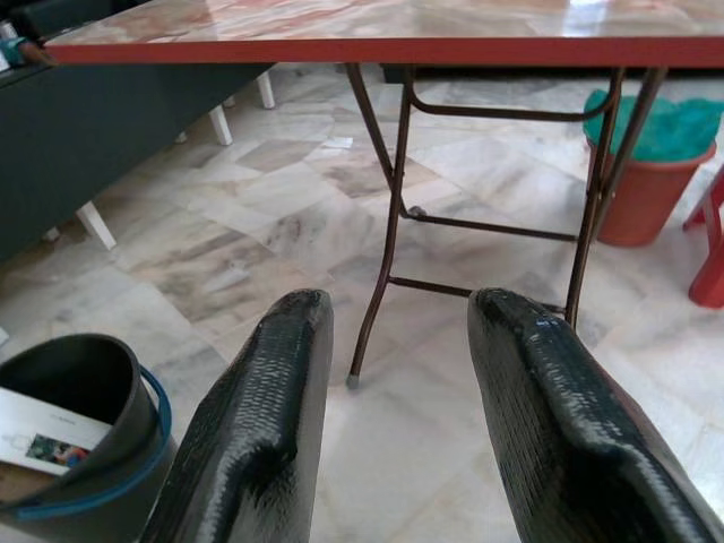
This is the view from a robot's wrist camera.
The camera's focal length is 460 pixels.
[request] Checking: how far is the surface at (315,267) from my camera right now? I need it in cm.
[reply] 125.8 cm.
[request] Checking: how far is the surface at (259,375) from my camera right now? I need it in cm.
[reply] 6.3 cm.
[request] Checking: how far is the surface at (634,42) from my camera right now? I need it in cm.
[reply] 29.5 cm.
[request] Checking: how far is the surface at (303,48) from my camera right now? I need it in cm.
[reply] 38.8 cm.
